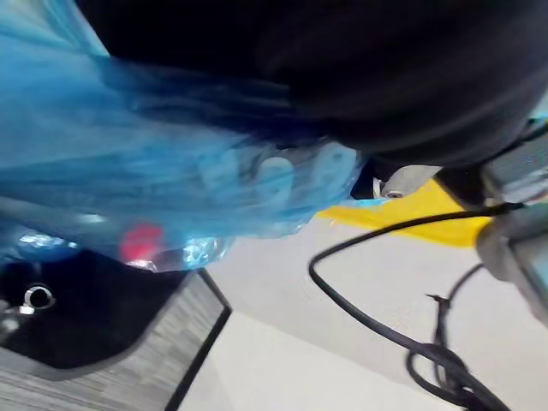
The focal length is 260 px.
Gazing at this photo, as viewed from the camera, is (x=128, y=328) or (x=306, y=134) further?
(x=128, y=328)

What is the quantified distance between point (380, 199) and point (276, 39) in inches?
3.14

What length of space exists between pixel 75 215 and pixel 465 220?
345mm

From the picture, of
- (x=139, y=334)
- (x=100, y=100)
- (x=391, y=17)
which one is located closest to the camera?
(x=391, y=17)

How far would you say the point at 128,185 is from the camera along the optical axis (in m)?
0.08

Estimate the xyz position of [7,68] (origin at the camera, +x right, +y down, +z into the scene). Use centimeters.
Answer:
(-5.4, -2.9, 5.0)

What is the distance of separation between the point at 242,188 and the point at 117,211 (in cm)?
4.3

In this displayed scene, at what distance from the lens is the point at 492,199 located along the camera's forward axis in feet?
0.37

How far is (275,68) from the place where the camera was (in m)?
0.06

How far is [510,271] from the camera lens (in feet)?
0.37

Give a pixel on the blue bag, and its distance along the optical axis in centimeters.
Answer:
[172,171], 7.8 centimeters

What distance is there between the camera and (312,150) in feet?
0.26

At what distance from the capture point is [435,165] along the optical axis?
0.08 metres

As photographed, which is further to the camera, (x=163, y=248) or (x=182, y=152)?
(x=163, y=248)

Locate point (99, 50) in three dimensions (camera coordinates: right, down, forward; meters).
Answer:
(-0.045, -0.041, 0.065)

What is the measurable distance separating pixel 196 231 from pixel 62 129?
0.167ft

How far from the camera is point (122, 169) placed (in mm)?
75

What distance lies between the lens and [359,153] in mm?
82
